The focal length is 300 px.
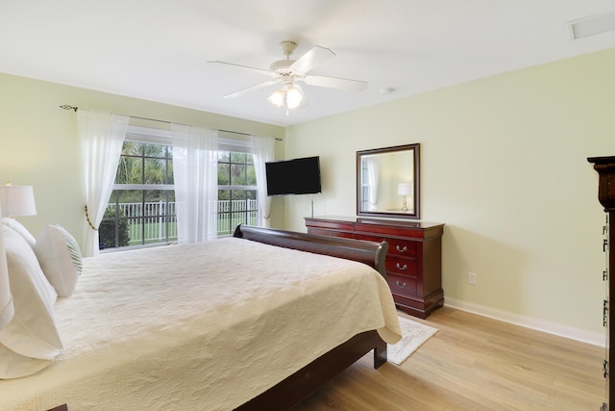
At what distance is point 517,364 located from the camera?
2.17 m

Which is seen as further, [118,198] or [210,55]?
[118,198]

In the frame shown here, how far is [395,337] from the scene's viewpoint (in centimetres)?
207

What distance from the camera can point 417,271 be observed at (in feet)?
9.94

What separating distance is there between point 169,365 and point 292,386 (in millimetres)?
712

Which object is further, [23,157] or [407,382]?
[23,157]

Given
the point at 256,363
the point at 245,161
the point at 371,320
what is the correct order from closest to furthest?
1. the point at 256,363
2. the point at 371,320
3. the point at 245,161

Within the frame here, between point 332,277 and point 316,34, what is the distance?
5.55 feet

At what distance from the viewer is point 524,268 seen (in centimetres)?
281

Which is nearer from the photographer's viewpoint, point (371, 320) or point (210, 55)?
point (371, 320)

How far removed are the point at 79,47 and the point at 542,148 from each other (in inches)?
155

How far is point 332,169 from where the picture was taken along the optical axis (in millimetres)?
4410

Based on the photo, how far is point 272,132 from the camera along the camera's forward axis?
494 cm

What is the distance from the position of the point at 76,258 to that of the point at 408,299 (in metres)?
2.81

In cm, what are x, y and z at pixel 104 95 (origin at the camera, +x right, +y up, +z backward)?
(-224, 121, -331)

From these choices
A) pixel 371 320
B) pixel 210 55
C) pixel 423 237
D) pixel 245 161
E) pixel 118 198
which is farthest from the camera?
pixel 245 161

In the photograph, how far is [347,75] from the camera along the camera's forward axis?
2.88 meters

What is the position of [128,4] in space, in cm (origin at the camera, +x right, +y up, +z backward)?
(-108, 122, -182)

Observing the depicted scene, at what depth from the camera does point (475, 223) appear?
122 inches

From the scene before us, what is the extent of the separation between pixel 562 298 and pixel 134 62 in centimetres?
423

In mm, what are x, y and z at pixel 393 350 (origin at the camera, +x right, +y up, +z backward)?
(675, -1139, -2361)

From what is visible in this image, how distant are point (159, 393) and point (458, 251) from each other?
3.06m

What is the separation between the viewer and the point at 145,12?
190cm
